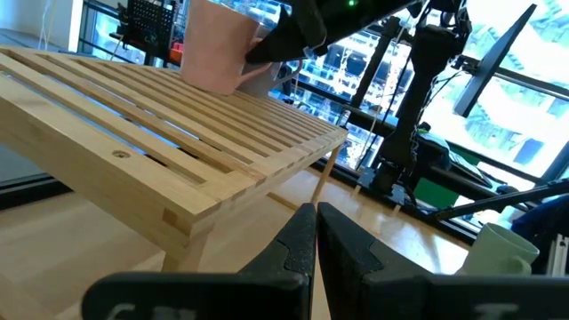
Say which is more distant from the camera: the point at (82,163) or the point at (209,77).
point at (209,77)

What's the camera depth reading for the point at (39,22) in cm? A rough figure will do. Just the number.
336

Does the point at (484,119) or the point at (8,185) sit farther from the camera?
point at (484,119)

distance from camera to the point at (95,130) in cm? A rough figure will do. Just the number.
15

